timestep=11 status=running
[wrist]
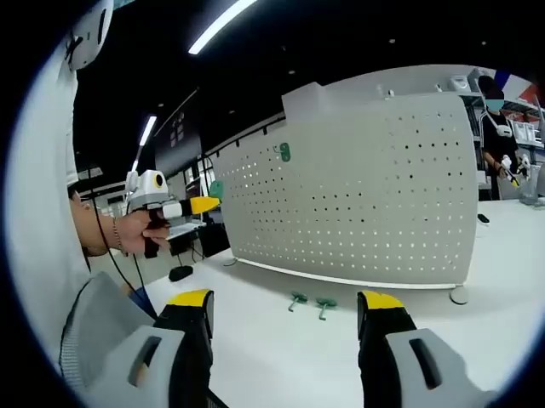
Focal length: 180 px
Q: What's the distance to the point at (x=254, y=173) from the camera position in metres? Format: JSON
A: {"value_m": 0.476}
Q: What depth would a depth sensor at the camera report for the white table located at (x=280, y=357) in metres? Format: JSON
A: {"value_m": 0.209}
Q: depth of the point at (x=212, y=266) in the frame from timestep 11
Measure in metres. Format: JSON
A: {"value_m": 0.608}
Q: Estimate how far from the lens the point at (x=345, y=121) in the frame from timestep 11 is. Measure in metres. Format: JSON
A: {"value_m": 0.302}
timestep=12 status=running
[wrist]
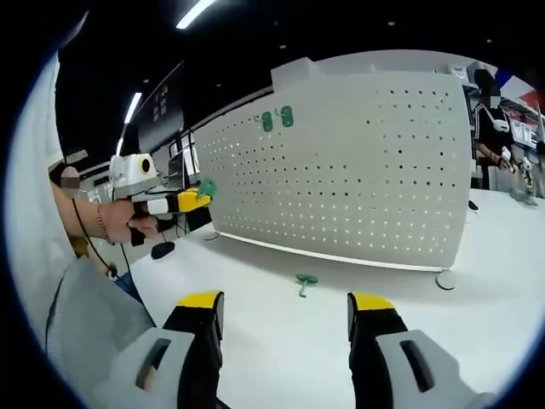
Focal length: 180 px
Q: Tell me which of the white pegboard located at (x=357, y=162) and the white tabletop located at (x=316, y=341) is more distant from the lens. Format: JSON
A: {"value": "white pegboard"}
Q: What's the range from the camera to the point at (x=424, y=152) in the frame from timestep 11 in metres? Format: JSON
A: {"value_m": 0.226}
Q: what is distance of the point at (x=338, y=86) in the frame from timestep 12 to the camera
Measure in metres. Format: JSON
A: {"value_m": 0.254}
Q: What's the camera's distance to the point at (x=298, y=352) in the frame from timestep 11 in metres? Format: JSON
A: {"value_m": 0.215}
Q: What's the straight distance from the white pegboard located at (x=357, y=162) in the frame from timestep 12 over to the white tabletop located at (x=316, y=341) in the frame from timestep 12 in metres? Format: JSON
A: {"value_m": 0.295}
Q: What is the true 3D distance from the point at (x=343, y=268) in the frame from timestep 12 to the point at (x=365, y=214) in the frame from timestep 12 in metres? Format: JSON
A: {"value_m": 0.123}
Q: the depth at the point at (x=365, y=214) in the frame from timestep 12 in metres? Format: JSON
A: {"value_m": 0.315}
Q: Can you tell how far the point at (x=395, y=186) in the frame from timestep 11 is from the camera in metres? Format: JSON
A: {"value_m": 0.278}
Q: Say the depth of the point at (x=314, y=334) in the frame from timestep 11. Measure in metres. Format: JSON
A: {"value_m": 0.248}
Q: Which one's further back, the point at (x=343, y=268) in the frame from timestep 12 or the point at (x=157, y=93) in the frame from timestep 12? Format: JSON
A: {"value": "point at (x=157, y=93) in the frame from timestep 12"}
